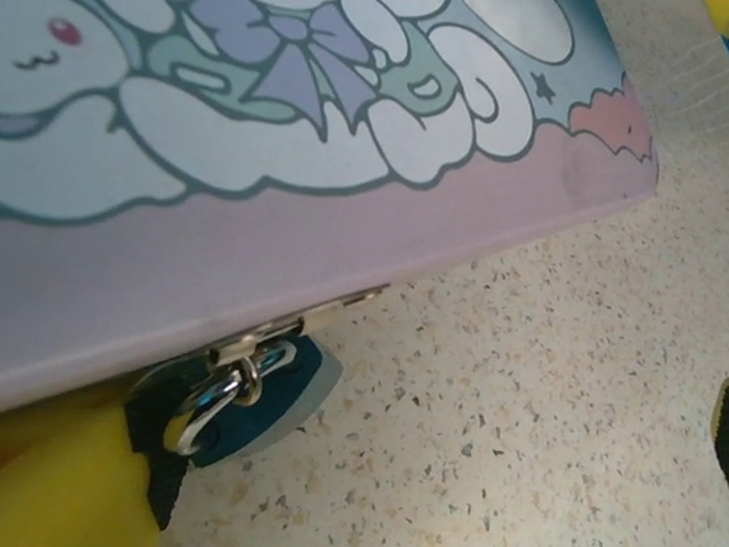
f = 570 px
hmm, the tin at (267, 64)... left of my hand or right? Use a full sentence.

To reach the tin at (267, 64), the hand has to go left.

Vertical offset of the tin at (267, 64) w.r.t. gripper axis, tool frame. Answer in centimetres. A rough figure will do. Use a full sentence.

In the gripper frame, the vertical correction needed to align with the tin at (267, 64) is 6 centimetres up.

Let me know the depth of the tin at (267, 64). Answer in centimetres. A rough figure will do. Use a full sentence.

From where the picture was taken, the tin at (267, 64) is about 5 centimetres away.

